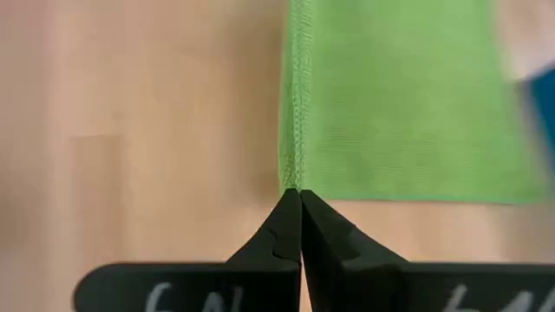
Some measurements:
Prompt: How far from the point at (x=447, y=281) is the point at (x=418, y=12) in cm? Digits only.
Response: 34.6

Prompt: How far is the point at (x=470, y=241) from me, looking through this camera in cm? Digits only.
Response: 26.6

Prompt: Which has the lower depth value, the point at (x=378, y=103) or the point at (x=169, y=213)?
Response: point at (x=169, y=213)

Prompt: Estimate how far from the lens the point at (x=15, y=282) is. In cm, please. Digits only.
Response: 18.4

